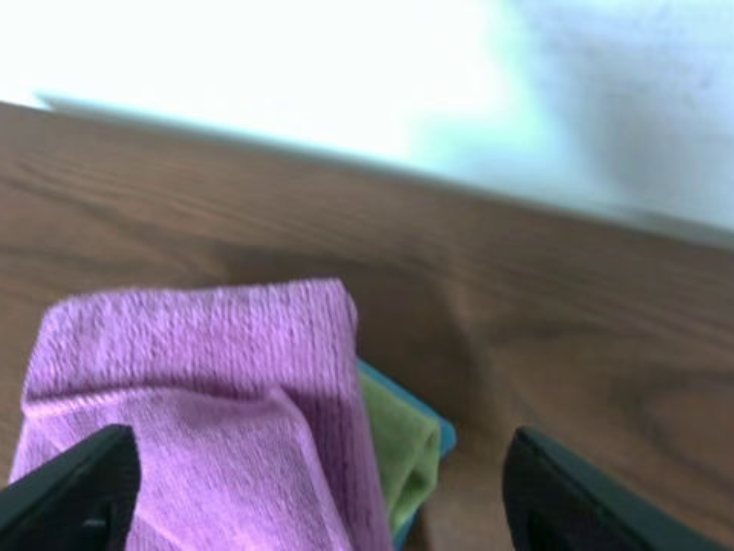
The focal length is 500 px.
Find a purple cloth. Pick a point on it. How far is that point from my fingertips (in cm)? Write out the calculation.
Where the fingertips would meet: at (312, 452), depth ≈ 9.5 cm
Purple cloth: at (230, 343), depth ≈ 19.6 cm
Ahead = object depth − fingertip depth = 19.6 − 9.5 = 10.1 cm
Right of the fingertips ≈ -3.3 cm
Down from the fingertips ≈ -0.7 cm
Total distance = √(ahead² + right² + down²) = √(10.1² + (-3.3)² + (-0.7)²) = 10.6 cm
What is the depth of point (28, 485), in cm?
6.8
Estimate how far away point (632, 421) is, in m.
0.259
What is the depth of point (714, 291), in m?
0.275
